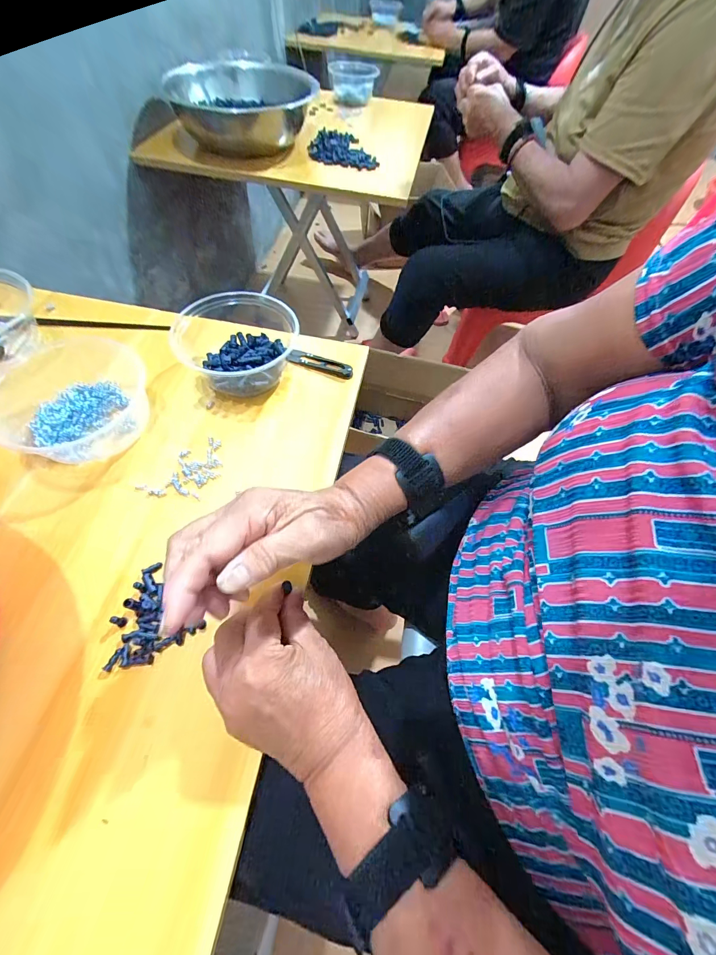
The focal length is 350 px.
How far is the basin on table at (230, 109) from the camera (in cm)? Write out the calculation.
Opposite edges: (161, 91), (318, 91)
True span ≈ 31.0 cm
Apparent span = 318 − 161 = 157 px
Distance from the camera = focal length × true span / apparent span = 350 × 31.0 / 157 = 69.1 cm
